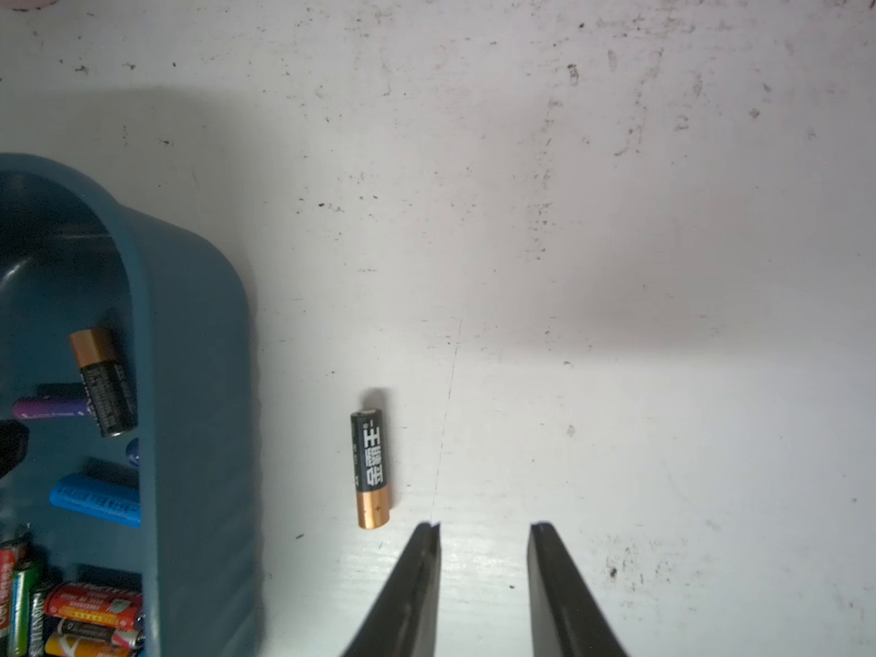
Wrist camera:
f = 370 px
By how much should the gripper move forward to bring its tips level with the copper-and-black battery at pixel <369, 434> (cm)? The copper-and-black battery at pixel <369, 434>: 6.6cm.
For alignment with the purple battery at pixel <43, 406>, what lateral step should the arm take (cm)? 21.4cm left.
Is the copper-and-black battery at pixel <369, 434> sitting left or right of the fingertips? For the copper-and-black battery at pixel <369, 434>, it's left.
What's the approach distance from the fingertips to the purple battery at pixel <43, 406> (cm)? The purple battery at pixel <43, 406>: 8.4cm.
